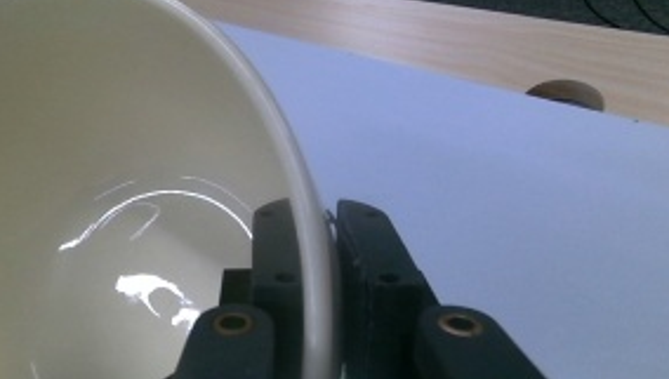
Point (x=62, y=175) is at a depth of 16.5 centimeters.
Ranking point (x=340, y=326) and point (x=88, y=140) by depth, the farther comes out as point (x=88, y=140).
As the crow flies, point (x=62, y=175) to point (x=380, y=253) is 13.0 centimeters.
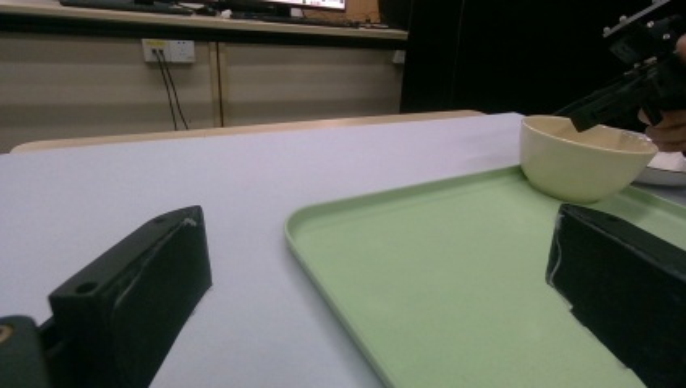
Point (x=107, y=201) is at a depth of 29.3 centimeters.
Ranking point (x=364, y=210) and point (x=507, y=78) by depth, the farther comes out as point (x=507, y=78).
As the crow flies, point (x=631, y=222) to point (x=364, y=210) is 26.1 centimeters.
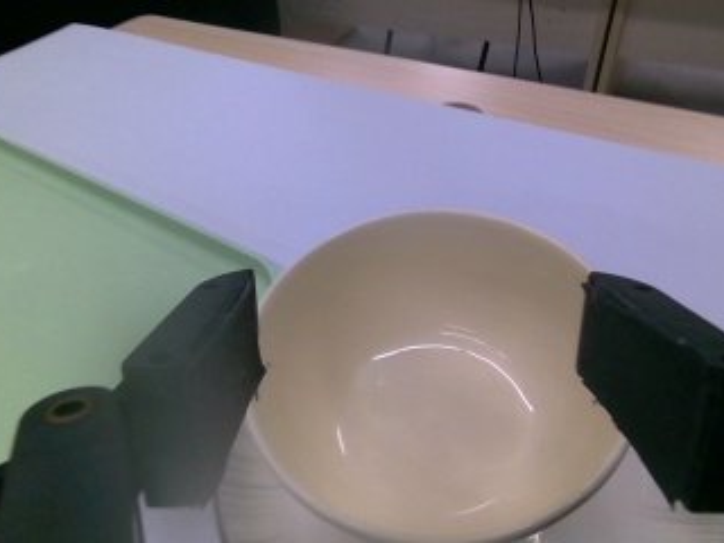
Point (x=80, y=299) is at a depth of 28.6 centimeters.
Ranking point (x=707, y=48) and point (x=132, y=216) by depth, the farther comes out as point (x=707, y=48).
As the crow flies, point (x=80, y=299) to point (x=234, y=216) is 10.2 centimeters.
